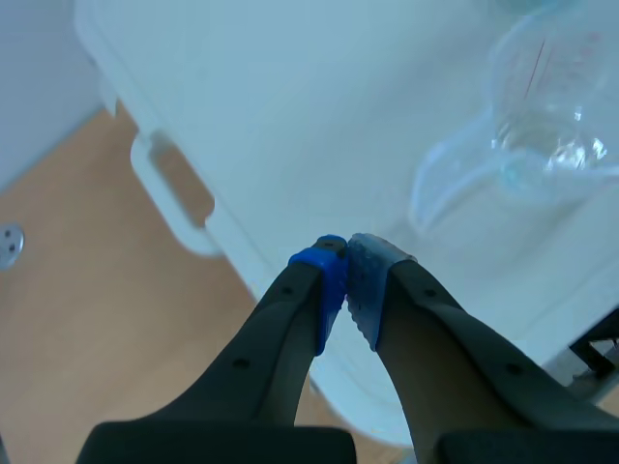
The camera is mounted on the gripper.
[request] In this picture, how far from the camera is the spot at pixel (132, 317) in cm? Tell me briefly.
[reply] Roughly 53.5 cm from the viewpoint.
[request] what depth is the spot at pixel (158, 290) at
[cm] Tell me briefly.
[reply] Maybe 53.8 cm.
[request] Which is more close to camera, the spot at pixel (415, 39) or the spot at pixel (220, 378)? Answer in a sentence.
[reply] The spot at pixel (220, 378) is in front.
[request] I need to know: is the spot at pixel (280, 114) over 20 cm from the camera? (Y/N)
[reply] Y
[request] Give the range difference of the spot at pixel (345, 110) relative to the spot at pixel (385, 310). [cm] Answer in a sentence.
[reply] It's 20.2 cm farther away.
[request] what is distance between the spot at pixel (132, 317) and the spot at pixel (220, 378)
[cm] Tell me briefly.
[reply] Roughly 53.9 cm.
